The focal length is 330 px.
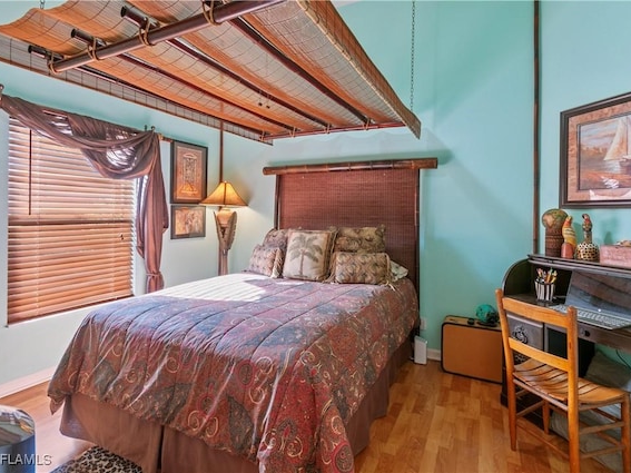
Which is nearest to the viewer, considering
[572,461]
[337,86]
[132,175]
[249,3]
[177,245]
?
[249,3]

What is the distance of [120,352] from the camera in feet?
5.88

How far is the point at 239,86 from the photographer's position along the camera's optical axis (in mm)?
2311

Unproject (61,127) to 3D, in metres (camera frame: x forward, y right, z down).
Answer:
(2.73, -2.04, -0.88)

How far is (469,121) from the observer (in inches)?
119

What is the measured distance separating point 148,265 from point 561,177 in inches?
152

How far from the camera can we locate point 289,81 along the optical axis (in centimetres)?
222

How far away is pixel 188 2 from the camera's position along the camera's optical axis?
146cm

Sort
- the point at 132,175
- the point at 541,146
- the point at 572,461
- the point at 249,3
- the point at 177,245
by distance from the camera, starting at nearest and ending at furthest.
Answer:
the point at 249,3 < the point at 572,461 < the point at 541,146 < the point at 132,175 < the point at 177,245

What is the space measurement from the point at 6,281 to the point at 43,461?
4.58ft

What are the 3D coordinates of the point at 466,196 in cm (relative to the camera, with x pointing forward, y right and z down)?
(304, 145, -38)

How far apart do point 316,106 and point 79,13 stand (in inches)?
61.3

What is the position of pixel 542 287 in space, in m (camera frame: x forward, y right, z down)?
(2.21, 1.59, 0.36)

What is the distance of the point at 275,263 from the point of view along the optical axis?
128 inches

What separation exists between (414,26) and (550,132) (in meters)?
1.72

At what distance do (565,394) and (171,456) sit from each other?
2007 millimetres

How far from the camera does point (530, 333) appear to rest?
2.12 m

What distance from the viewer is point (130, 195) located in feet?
11.5

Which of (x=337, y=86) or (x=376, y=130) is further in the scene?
(x=376, y=130)

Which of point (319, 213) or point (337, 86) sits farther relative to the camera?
point (319, 213)

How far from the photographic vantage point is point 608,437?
1.62m

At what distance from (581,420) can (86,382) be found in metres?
2.90

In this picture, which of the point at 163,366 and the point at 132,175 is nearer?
the point at 163,366
